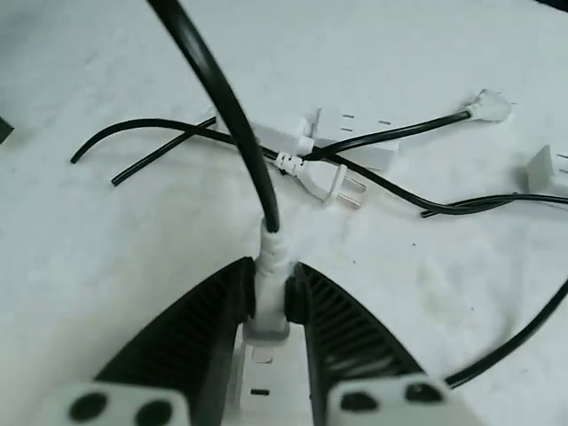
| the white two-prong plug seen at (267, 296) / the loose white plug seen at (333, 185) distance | 11 cm |
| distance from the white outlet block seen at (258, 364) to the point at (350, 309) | 8 cm |
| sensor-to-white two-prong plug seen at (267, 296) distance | 13 cm |
